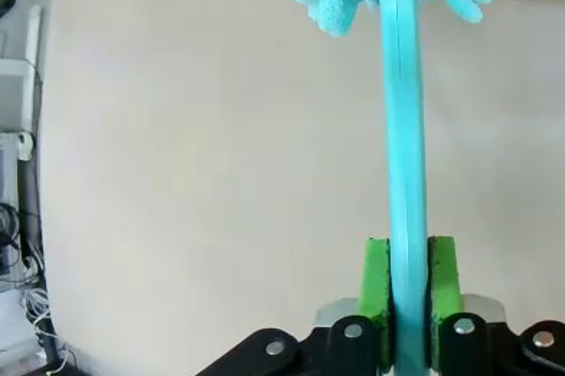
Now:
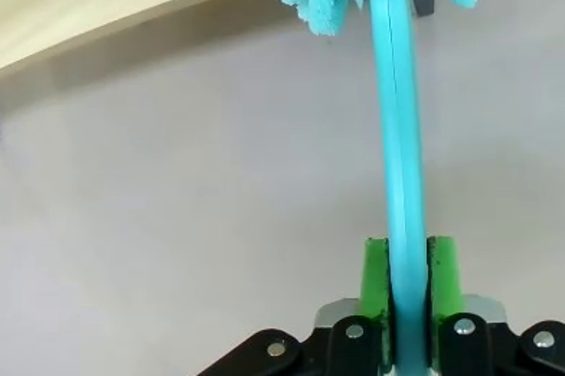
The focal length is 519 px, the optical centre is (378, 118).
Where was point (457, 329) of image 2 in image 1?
on the gripper
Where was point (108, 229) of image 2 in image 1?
[532, 163]
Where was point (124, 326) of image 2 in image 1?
[496, 272]
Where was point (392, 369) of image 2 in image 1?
moved
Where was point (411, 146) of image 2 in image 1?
moved
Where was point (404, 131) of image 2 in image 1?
moved
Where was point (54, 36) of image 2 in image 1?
out of view
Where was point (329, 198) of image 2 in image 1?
out of view
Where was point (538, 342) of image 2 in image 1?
on the gripper
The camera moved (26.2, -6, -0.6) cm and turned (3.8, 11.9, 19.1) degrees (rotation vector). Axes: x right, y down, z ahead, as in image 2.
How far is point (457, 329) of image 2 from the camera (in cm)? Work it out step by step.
Same point in image 1: it moves with the camera, so can't triangulate
Depth ≈ 10.3 cm
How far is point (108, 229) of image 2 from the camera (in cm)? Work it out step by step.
Same point in image 1: (532, 163)
Lens distortion: too large to triangulate
Depth ≈ 37.7 cm
